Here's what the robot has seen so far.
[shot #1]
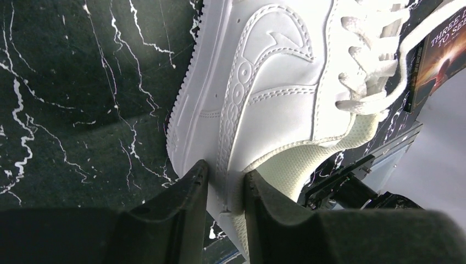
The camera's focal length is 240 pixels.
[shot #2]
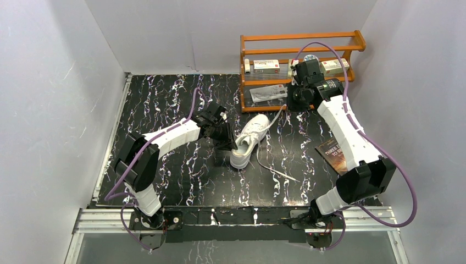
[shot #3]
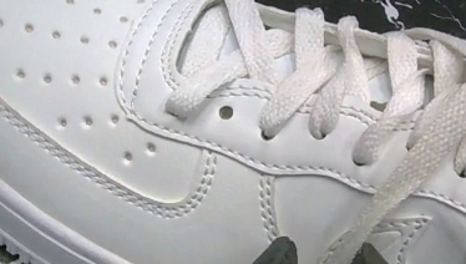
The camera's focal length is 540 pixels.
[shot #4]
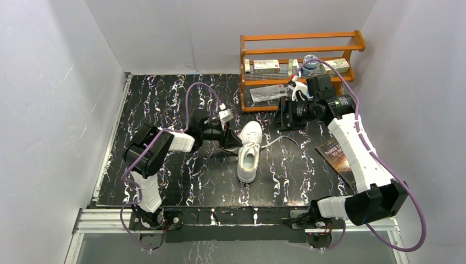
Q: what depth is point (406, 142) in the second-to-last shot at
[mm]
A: 133 mm
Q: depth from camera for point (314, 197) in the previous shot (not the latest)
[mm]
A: 142 mm
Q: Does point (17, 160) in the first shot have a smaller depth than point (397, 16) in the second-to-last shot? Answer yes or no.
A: yes
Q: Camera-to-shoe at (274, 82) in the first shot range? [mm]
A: 117 mm
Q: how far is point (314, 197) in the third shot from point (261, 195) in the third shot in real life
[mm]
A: 14 mm
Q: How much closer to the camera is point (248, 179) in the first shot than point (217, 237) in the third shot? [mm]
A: 43 mm
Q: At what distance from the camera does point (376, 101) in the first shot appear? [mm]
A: 120 mm
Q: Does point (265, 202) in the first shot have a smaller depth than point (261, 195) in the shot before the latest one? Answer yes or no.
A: yes
